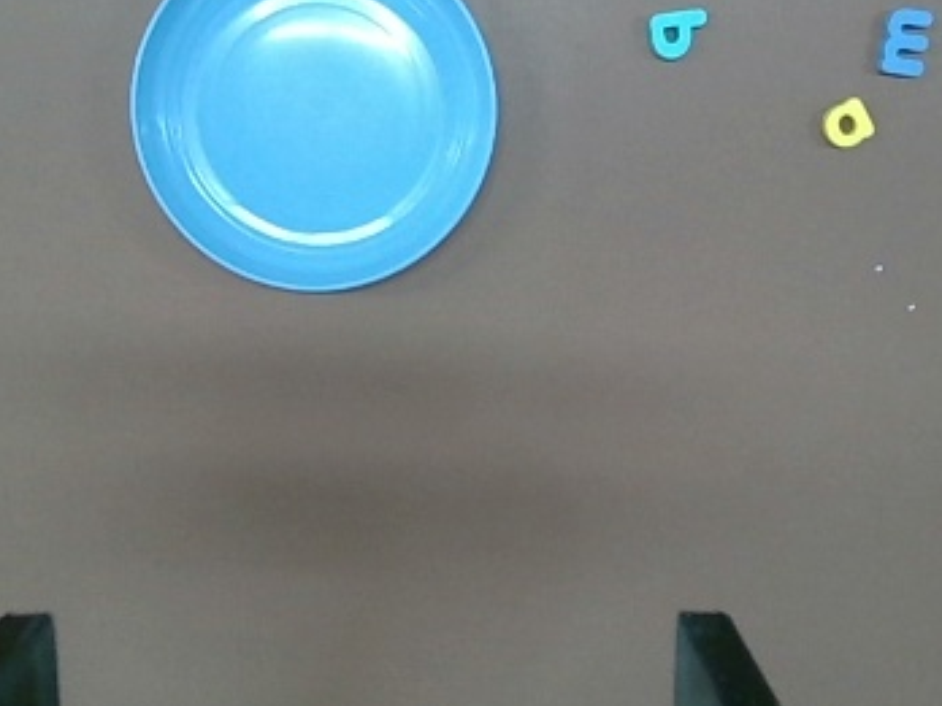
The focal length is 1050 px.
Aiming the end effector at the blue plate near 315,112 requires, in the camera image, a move up.
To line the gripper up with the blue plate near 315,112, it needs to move 58 mm left.
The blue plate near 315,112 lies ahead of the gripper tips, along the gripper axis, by 430 mm.
